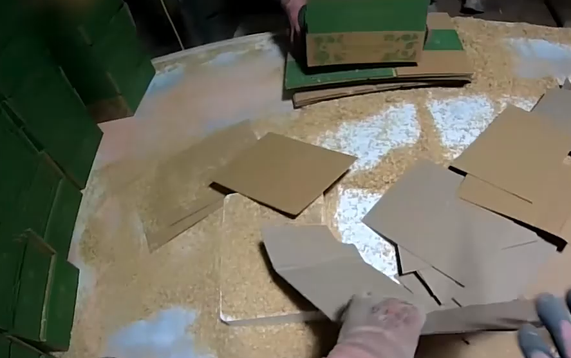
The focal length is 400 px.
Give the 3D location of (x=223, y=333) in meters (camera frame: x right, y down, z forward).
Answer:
(-0.114, 0.252, 0.636)

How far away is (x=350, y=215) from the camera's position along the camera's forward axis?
0.759m

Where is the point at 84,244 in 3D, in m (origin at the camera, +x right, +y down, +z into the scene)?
(-0.506, 0.128, 0.889)

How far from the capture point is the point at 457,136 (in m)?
0.832

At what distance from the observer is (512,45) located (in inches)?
39.68

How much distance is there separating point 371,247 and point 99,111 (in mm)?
908

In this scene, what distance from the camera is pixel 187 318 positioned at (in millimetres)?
708

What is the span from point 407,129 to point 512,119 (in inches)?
10.00

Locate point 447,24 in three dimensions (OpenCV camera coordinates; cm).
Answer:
(42.7, -46.6, 102.2)

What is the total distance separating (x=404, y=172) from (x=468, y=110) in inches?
10.61

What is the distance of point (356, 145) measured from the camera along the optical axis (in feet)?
2.820

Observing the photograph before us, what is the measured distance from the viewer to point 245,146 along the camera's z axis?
926 millimetres

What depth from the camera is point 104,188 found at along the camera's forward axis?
0.996 metres

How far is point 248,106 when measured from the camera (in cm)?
103.6

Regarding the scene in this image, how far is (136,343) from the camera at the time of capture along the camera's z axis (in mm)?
709
